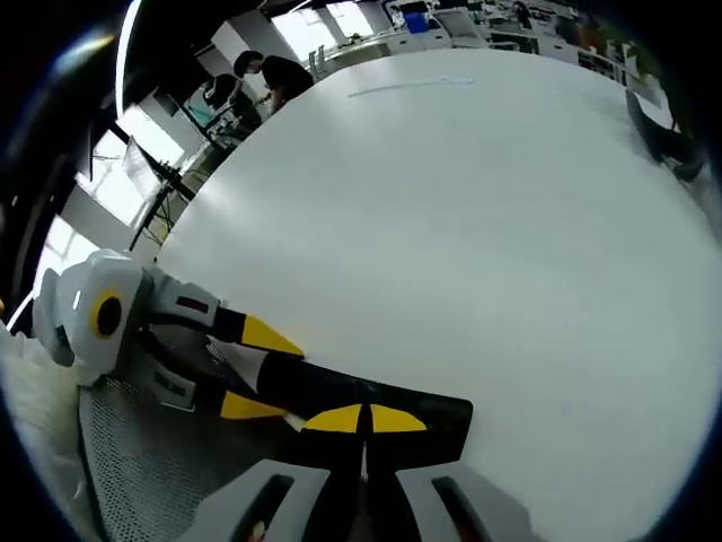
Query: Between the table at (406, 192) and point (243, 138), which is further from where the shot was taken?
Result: Point (243, 138)
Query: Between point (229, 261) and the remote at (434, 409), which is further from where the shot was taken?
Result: Point (229, 261)
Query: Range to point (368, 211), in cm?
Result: Approx. 22 cm
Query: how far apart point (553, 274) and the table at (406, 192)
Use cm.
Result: Approx. 15 cm
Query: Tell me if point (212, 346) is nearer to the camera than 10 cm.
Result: No
